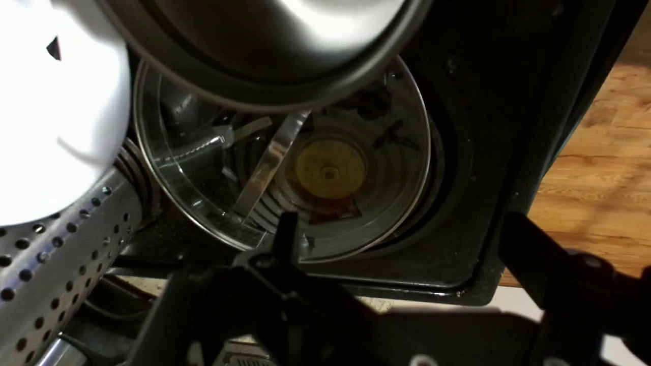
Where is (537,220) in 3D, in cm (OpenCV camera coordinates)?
(85.6, 15.0, 152.6)

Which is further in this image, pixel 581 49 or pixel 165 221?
pixel 165 221

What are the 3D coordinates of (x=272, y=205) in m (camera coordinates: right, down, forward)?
(-0.051, 0.020, 0.346)

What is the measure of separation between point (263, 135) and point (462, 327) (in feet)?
0.815

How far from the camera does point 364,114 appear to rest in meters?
0.284

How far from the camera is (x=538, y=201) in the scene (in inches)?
57.71

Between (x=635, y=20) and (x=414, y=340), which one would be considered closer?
(x=414, y=340)

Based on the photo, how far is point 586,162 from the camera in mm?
1344

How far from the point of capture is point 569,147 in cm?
131.5

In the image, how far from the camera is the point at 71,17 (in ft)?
0.499

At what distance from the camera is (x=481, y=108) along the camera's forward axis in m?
0.283

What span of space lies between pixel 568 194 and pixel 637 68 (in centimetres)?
48.9

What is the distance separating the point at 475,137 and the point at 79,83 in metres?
0.264

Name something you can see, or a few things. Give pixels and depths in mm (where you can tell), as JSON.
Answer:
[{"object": "see-through glass lid", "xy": [264, 173]}, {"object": "steel canister", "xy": [274, 61], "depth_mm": 111}]

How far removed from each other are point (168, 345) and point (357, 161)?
0.241 meters

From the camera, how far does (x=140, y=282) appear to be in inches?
21.22

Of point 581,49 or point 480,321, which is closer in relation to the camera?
point 480,321

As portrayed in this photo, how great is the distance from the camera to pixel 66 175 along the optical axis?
20.3 centimetres
